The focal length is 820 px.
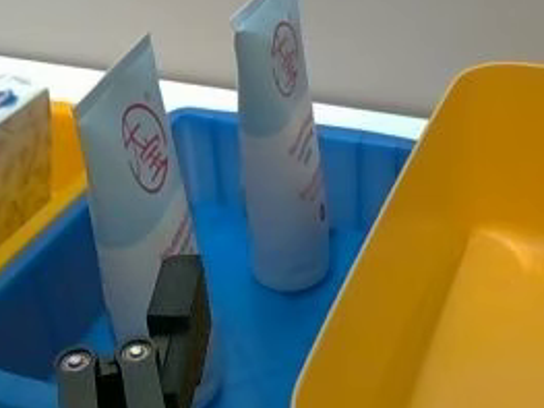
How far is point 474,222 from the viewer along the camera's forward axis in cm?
47.6

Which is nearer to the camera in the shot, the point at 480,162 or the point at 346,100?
the point at 480,162

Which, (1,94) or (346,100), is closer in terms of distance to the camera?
(1,94)

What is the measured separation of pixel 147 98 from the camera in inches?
13.20

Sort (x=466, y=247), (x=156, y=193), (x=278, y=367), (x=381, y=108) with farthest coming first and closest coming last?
(x=381, y=108)
(x=466, y=247)
(x=278, y=367)
(x=156, y=193)

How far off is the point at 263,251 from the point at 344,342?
0.553 ft

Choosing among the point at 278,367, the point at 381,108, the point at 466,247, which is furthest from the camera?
the point at 381,108

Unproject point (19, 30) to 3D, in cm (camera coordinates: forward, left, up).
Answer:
(72.2, 21.7, 15.1)

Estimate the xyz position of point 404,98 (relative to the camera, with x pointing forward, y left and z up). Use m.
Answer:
(0.620, -0.102, 0.081)

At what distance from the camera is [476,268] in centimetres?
45.3

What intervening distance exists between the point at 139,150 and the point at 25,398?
104 millimetres

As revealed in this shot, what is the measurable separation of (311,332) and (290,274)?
0.036 meters

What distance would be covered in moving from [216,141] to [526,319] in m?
0.211

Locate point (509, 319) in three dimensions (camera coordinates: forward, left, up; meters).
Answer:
(0.421, -0.126, -0.061)

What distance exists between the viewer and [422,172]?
378mm

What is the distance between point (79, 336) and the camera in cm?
43.4

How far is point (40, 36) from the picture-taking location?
0.719 metres

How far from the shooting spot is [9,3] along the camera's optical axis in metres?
0.710

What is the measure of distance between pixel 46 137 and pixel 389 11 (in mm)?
254

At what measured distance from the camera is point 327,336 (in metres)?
0.268

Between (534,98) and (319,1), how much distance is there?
0.738ft

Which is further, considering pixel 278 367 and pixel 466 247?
pixel 466 247

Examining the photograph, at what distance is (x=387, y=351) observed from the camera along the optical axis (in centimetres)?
34.0
